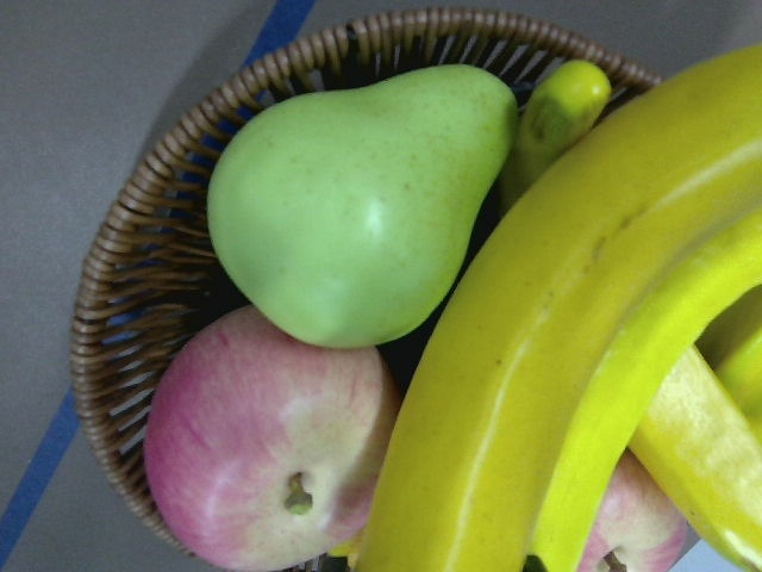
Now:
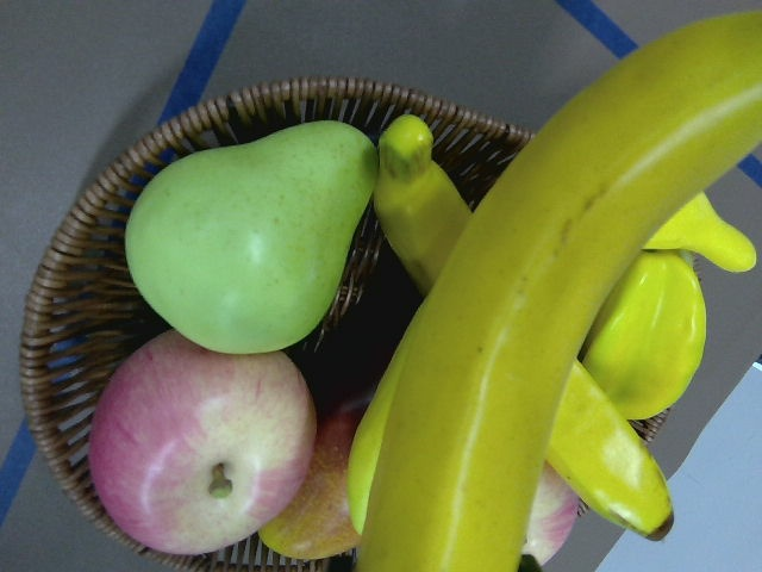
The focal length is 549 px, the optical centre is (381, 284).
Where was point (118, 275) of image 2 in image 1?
[188, 240]
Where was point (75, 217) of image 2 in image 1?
[150, 167]
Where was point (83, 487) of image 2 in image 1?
[133, 481]
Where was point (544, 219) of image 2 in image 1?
moved
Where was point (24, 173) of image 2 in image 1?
[85, 110]
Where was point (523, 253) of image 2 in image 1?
moved
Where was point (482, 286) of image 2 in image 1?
moved
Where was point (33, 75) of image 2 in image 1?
out of view
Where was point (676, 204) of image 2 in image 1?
moved
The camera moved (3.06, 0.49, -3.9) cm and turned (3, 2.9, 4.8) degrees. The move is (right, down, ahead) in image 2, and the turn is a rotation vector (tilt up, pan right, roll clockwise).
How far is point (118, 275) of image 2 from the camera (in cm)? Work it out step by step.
In image 1: (188, 240)
Lens distortion: small
Without the rotation = (188, 240) rotated by (-3, -2.9, -4.8) degrees = (155, 286)
Parallax in x = 155 - 118 = 37 px
Pixels from centre = 155 - 381 = -226 px
Depth = (focal length * move right - pixels from centre * move ahead) / parallax = (549 * 3.06 - (-226) * (-3.9)) / 37 = (1679.94 - 881.4) / 37 = 798.54 / 37 = 21.6 cm
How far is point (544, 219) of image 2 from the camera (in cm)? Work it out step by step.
In image 1: it moved, so can't triangulate
Estimated depth: about 10.2 cm
